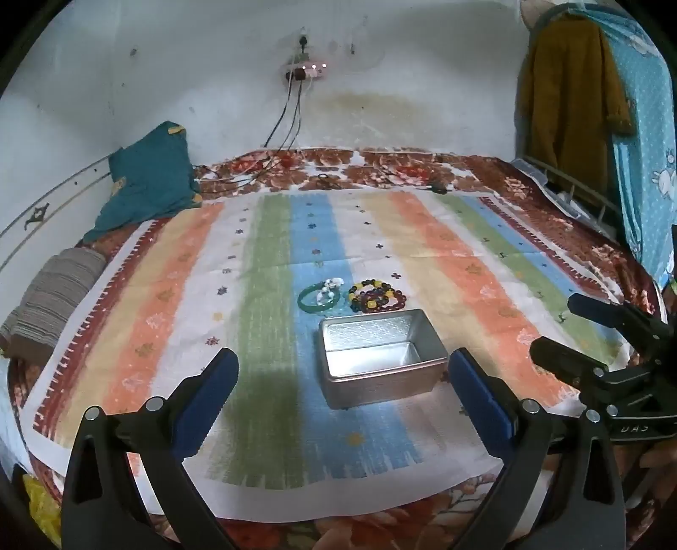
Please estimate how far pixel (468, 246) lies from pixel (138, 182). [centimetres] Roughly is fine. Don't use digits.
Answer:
one hundred twelve centimetres
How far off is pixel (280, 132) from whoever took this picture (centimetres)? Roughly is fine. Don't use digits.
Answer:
ninety-seven centimetres
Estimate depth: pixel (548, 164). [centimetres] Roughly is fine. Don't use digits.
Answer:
ninety-two centimetres
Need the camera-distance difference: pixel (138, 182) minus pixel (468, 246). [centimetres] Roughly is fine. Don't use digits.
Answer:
nine centimetres
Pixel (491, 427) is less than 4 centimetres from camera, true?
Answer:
no
